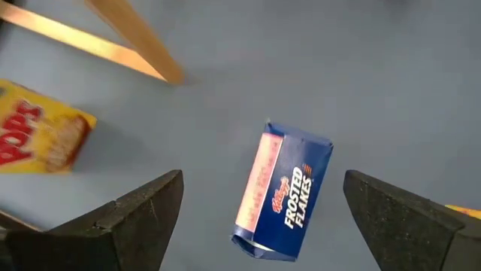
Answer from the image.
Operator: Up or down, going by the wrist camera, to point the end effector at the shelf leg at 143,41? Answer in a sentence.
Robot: I'd say up.
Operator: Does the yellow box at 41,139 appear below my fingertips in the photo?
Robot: No.
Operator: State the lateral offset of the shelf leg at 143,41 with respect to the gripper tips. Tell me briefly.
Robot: 9.3 cm to the left or so.
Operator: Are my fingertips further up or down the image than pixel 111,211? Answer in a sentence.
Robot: In the image, the fingertips appear further up.
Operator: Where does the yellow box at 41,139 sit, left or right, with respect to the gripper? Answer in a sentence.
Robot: It's left for the yellow box at 41,139.
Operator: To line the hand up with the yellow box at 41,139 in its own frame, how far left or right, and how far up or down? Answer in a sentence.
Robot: It's 20.2 cm to the left and 2.4 cm down.
